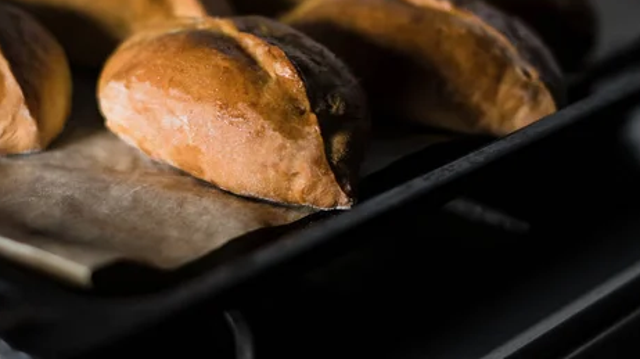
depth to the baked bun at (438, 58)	57.8 cm
